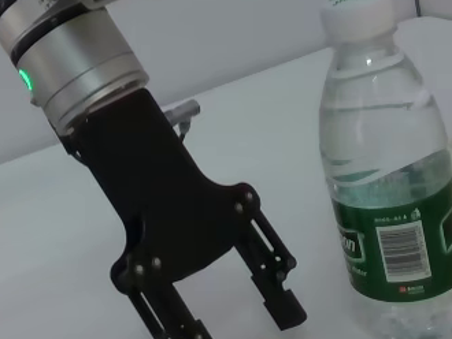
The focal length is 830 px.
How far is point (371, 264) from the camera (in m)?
0.413
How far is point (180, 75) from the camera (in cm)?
94.3
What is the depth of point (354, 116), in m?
0.395
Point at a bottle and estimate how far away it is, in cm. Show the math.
Location: (386, 161)
Opposite edges: (328, 178), (448, 154)
Size in pixels = √((448 − 328)² + (178 − 154)²) = 122 px
Actual size ≈ 5.7 cm
Depth = focal length × actual size ÷ size in pixels = 830 × 5.7 ÷ 122 = 38.8 cm
